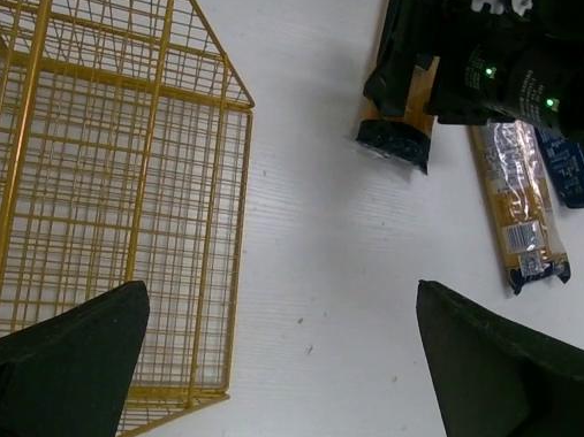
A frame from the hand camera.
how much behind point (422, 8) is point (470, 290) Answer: about 12.5 cm
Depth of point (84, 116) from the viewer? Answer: about 37.0 cm
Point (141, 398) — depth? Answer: about 33.1 cm
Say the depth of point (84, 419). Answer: about 10.5 cm
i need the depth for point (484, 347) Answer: about 9.5 cm
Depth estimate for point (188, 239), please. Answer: about 38.0 cm
